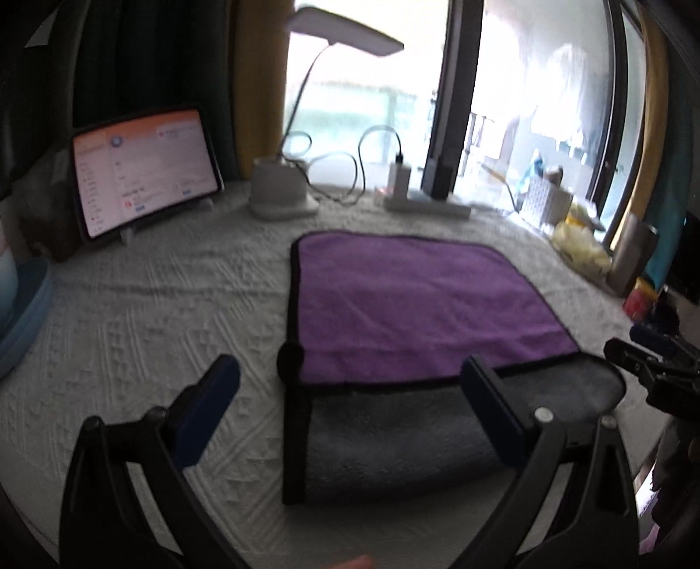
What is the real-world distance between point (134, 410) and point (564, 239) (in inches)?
25.17

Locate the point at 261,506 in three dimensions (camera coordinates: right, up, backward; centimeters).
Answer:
(-4.4, -11.5, -9.7)

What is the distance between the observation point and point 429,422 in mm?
145

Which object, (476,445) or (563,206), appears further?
(563,206)

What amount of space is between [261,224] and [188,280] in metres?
0.15

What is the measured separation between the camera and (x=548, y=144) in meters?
0.63

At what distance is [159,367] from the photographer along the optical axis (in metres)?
0.15

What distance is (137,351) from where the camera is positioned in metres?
0.16

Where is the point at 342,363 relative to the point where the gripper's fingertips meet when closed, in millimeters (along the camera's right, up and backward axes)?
(-3, -20, -50)

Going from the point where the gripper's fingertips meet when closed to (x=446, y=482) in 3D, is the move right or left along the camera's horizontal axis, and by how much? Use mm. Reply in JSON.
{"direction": "right", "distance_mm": 55}

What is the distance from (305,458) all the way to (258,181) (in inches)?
14.78

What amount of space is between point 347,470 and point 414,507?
0.140 feet

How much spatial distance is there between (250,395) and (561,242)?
556 millimetres

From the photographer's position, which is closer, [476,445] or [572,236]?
[476,445]

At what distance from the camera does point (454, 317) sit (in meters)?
0.23

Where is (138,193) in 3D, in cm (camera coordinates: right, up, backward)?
(-30.3, 13.1, -28.5)

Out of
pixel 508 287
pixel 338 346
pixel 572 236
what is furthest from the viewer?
pixel 572 236

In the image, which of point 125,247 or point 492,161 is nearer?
point 125,247

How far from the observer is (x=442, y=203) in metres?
0.47

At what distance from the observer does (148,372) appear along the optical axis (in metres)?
0.14

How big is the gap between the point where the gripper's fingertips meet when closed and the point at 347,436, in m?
0.05

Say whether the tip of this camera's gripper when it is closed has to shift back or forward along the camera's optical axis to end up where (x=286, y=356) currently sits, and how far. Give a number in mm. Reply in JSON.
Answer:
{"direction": "forward", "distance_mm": 45}

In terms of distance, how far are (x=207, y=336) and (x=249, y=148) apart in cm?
39.0

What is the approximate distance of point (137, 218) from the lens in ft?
0.94

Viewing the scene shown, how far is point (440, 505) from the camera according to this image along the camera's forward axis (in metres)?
0.10

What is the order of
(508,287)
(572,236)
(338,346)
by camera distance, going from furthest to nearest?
(572,236)
(508,287)
(338,346)

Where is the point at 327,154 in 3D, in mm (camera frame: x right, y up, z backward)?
(-48, 301, -571)
